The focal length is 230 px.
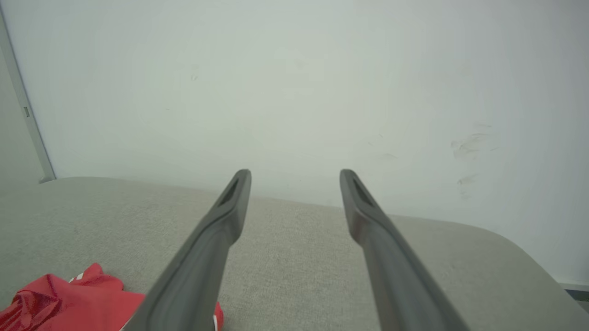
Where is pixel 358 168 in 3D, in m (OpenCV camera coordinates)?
(0.182, 0.019, 0.624)

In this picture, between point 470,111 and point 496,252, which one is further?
point 470,111

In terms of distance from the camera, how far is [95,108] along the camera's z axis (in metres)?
0.746

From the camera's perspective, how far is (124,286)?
26.6cm

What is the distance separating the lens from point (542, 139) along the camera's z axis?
50.8 cm

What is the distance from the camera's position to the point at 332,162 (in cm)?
63.6

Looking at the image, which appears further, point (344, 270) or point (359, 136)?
point (359, 136)

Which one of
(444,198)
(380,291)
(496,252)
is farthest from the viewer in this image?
(444,198)

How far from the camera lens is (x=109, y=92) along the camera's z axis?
0.713 meters

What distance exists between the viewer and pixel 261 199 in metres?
0.494

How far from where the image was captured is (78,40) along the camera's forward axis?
0.678 m

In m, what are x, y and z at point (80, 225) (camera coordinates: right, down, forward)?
(-0.370, 0.111, 0.377)

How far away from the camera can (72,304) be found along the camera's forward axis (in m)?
0.209

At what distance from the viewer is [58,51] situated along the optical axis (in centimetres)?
70.6

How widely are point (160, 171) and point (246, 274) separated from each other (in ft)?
2.052

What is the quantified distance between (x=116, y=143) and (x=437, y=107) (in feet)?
3.273

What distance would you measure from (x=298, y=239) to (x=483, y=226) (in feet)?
1.883

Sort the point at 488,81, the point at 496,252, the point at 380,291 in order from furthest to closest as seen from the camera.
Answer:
the point at 488,81
the point at 496,252
the point at 380,291

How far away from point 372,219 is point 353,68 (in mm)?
548

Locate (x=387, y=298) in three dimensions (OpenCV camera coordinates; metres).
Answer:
(0.026, 0.038, 0.061)

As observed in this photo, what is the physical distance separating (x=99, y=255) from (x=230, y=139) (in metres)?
0.425

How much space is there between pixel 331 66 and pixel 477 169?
1.491 feet

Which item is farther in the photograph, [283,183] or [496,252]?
[283,183]
